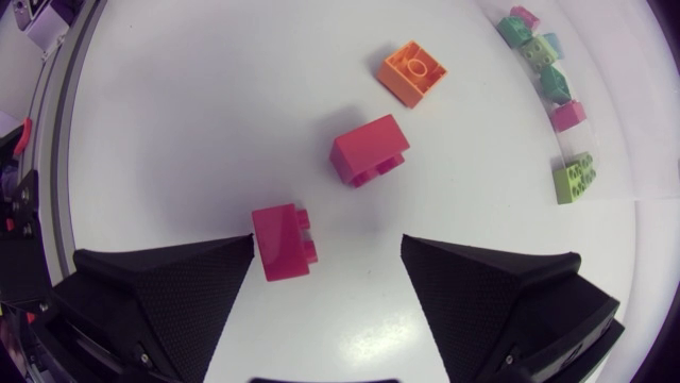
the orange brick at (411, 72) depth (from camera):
12.9cm
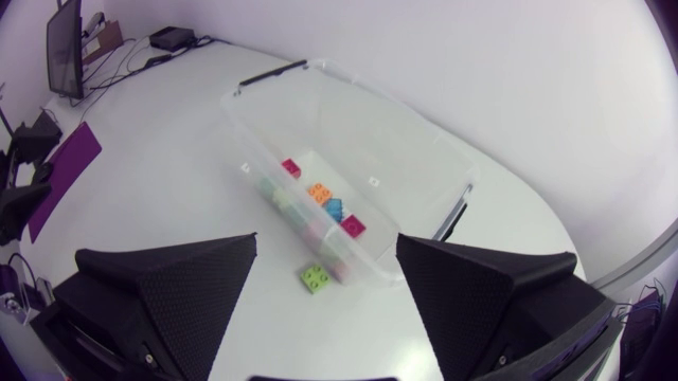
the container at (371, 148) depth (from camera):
35.7cm
